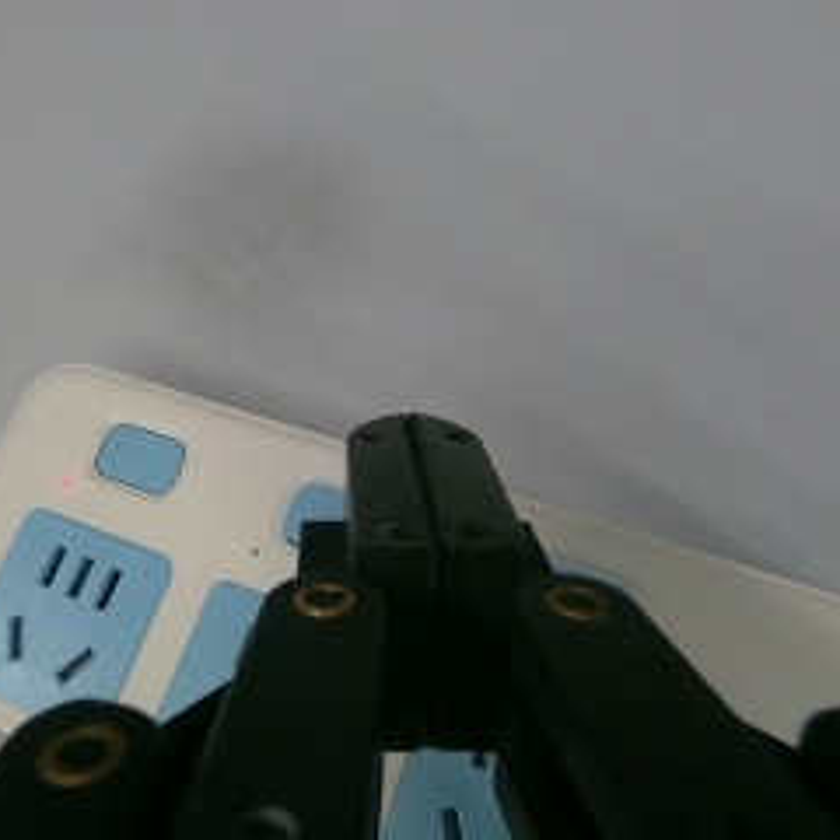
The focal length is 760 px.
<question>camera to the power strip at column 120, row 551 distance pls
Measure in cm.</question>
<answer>about 14.2 centimeters</answer>
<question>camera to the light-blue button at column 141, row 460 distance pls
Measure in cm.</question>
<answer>about 14.8 centimeters</answer>
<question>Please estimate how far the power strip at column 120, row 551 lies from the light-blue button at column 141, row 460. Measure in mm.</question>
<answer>about 18 millimeters</answer>
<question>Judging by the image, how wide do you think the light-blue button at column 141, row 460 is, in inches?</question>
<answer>about 0.4 inches</answer>
